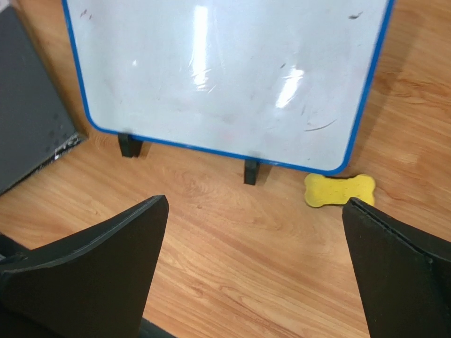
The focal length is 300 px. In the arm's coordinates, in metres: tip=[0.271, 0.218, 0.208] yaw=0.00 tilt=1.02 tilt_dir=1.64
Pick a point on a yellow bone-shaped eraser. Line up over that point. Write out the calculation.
Yellow bone-shaped eraser: at (340, 190)
Where the gripper would land: (276, 205)
Gap right in the image ≈ 0.069 m
Gap up in the image ≈ 0.016 m
Image right, in the arm's axes = (cos(yaw), sin(yaw)) = (cos(0.00), sin(0.00)) = (1.000, 0.000)
Image up, in the arm's axes = (-sin(yaw), cos(yaw)) = (0.000, 1.000)
Move = gap right * image right + gap up * image up = 0.069 * (1.000, 0.000) + 0.016 * (0.000, 1.000) = (0.069, 0.016) m
Goal = tip + move = (0.271, 0.218) + (0.069, 0.016) = (0.340, 0.234) m
Length of the move = sqrt(0.069^2 + 0.016^2) = 0.071 m
Lined up to begin with (within 0.02 m)? 0.071 >= 0.02, so no
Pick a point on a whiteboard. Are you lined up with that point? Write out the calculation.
Whiteboard: at (225, 71)
Where the gripper would land: (276, 205)
Gap right in the image ≈ -0.036 m
Gap up in the image ≈ 0.116 m
Image right, in the arm's axes = (cos(yaw), sin(yaw)) = (cos(0.00), sin(0.00)) = (1.000, 0.000)
Image up, in the arm's axes = (-sin(yaw), cos(yaw)) = (0.000, 1.000)
Move = gap right * image right + gap up * image up = -0.036 * (1.000, 0.000) + 0.116 * (0.000, 1.000) = (-0.036, 0.116) m
Goal = tip + move = (0.271, 0.218) + (-0.036, 0.116) = (0.235, 0.334) m
Length of the move = sqrt((-0.036)^2 + 0.116^2) = 0.121 m
Lined up (within 0.02 m)? 0.121 >= 0.02, so no
